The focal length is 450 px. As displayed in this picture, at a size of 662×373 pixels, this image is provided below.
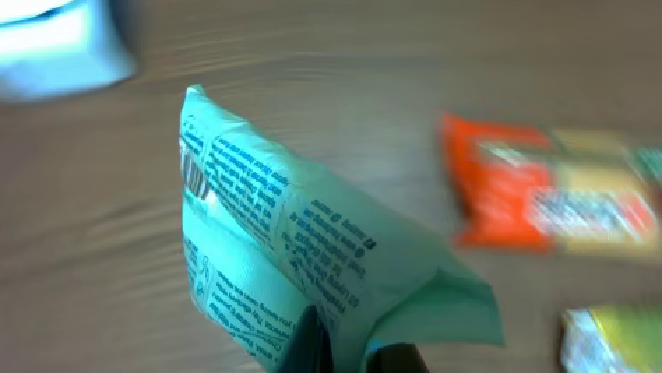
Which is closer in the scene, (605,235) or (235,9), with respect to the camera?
(605,235)

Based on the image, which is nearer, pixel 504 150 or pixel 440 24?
pixel 504 150

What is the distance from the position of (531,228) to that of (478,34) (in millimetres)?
157

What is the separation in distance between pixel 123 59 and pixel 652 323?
1.355 ft

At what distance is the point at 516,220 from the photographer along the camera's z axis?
0.955 feet

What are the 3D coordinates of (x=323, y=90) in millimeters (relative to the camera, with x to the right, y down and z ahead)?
(-5, -74, 343)

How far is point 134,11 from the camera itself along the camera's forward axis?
1.181 feet

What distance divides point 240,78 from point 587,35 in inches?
10.71

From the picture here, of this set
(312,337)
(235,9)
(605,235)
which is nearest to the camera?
(312,337)

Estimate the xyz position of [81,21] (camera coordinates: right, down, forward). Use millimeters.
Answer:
(-161, -107, 295)

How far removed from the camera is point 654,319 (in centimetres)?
29.3

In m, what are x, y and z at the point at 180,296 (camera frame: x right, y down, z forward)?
(-0.105, 0.077, 0.326)

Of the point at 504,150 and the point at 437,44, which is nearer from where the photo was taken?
the point at 504,150

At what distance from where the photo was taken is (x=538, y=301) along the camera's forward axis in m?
0.31

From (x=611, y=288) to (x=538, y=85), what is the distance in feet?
0.51

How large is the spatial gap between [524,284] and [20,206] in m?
0.37

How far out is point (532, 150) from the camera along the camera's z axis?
297mm

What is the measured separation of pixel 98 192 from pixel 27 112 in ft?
0.28

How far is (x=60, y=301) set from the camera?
32.9cm

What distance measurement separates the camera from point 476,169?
11.80 inches

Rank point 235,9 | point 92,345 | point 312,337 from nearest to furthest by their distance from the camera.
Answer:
point 312,337 < point 92,345 < point 235,9

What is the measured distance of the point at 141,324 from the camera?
32.4 cm

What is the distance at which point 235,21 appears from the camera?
0.35m
